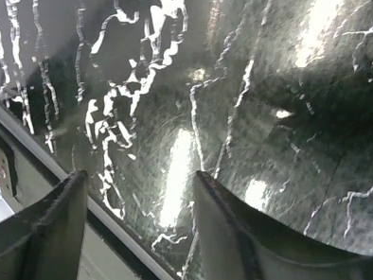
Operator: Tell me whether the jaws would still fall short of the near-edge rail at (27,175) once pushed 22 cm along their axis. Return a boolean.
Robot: false
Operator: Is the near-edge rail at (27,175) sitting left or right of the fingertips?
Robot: left
